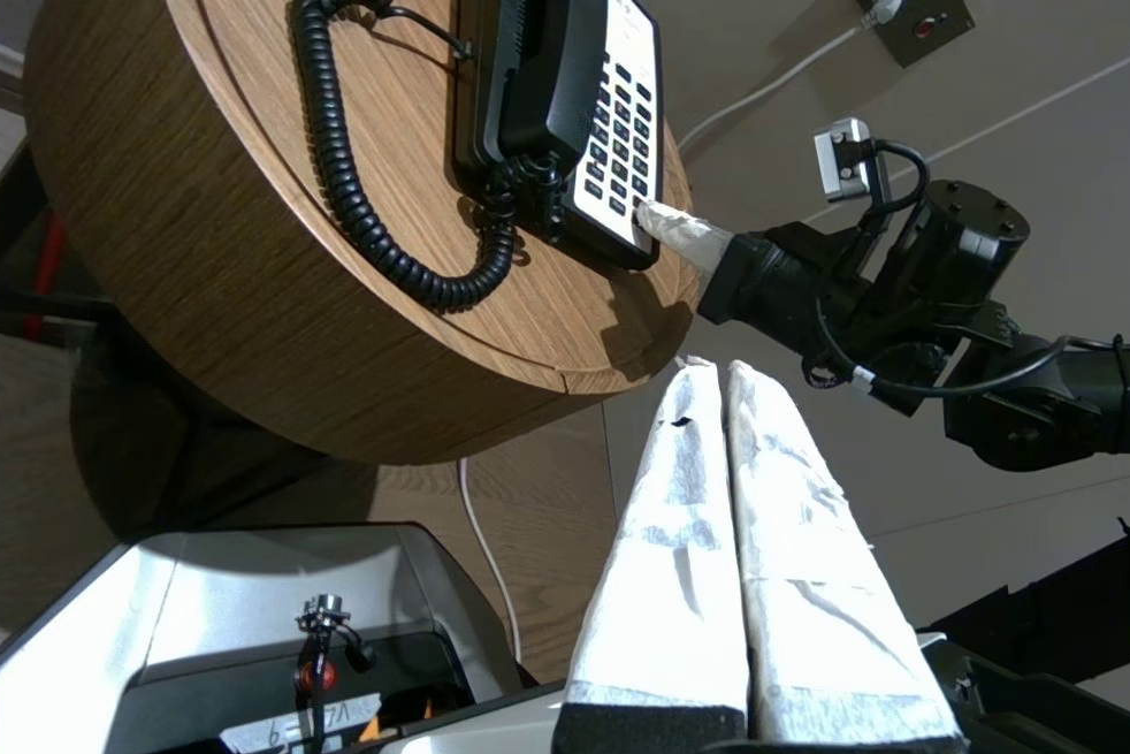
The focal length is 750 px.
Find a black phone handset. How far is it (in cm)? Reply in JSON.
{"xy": [528, 159], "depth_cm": 39.9}
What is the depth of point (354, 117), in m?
0.37
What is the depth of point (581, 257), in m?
0.49
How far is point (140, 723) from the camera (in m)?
0.55
